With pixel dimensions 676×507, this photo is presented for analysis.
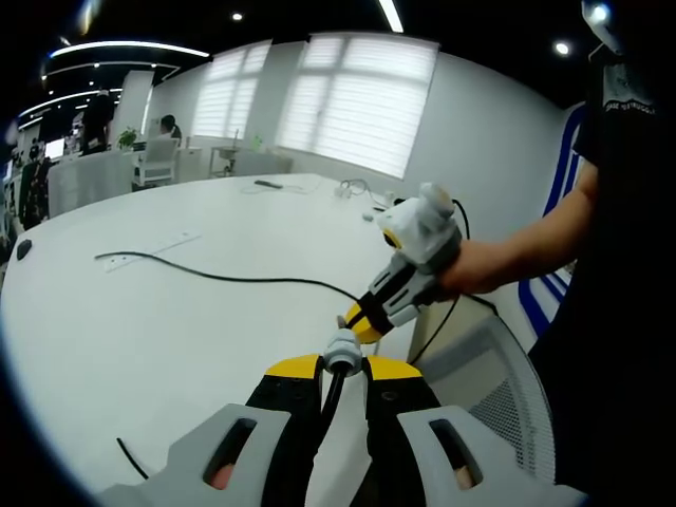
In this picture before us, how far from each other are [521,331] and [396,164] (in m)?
2.14

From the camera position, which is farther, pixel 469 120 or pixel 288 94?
pixel 288 94

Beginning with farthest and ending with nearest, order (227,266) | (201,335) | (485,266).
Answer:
(227,266) → (201,335) → (485,266)

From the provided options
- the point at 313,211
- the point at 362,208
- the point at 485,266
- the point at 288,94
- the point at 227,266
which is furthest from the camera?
the point at 288,94

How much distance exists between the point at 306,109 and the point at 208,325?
2.93 m

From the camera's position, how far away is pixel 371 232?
3.035ft

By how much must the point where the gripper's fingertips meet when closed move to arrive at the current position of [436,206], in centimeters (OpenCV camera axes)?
(8.6, -10.5, 7.8)

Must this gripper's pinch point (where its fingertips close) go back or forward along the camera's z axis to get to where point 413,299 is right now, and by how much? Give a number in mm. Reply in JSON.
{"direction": "forward", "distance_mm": 109}

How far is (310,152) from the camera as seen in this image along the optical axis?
2.60 m

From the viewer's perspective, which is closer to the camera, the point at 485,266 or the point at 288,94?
the point at 485,266

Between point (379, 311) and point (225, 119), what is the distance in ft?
13.59

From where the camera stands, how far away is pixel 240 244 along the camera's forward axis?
1.798ft

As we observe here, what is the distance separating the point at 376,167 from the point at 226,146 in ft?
8.42

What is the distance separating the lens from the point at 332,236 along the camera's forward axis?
76.8 cm

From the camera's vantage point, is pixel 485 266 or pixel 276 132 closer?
pixel 485 266

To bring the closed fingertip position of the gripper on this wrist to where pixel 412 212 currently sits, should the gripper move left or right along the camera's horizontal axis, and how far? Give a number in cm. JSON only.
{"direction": "right", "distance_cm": 6.7}

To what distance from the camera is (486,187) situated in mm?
1893

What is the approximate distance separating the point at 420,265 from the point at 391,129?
243.2 centimetres

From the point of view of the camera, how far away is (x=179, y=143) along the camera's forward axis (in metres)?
2.05

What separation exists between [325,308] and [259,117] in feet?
11.03

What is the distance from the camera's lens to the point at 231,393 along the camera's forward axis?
217 mm

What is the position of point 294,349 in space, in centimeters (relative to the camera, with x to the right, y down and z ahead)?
(-7.3, 14.2, 31.6)

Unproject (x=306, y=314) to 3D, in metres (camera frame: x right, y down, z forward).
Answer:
(-0.064, 0.106, 0.396)

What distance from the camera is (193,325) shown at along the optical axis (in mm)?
285

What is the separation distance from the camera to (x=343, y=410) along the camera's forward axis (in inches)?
9.52

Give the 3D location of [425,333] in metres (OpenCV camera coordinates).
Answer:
(0.674, 0.620, 1.640)

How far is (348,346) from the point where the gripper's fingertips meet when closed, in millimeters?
8
